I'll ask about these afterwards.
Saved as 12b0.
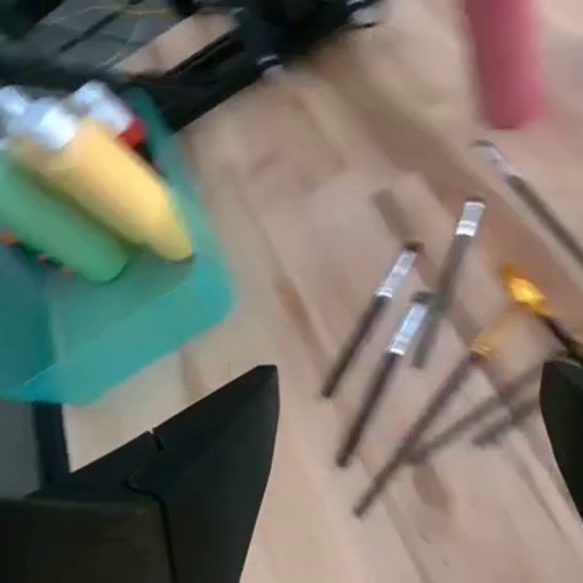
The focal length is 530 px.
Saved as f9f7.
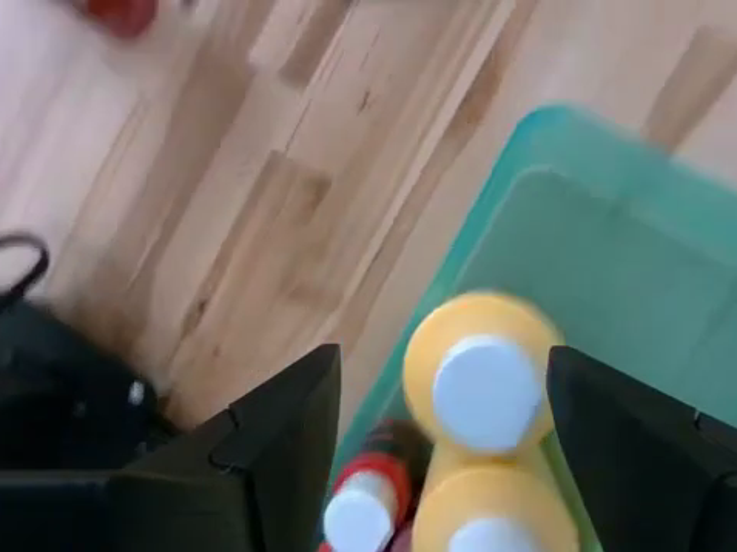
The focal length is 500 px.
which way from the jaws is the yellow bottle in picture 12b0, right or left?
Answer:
left
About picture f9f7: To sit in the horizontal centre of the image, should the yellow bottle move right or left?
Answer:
left
